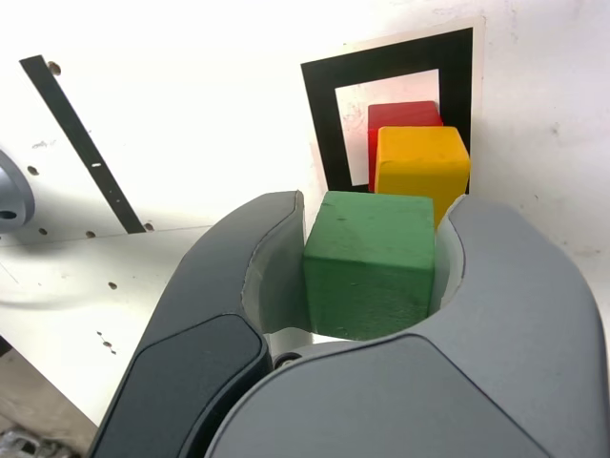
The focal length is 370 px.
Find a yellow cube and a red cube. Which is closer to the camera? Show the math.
Yellow cube: at (422, 161), depth ≈ 16.1 cm
Red cube: at (407, 114), depth ≈ 21.5 cm
Comparison: 16.1 < 21.5
Answer: yellow cube
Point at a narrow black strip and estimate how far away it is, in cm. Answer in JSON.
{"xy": [45, 83], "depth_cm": 25.9}
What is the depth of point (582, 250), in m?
0.27
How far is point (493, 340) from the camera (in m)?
0.06
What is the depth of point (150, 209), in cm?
31.3
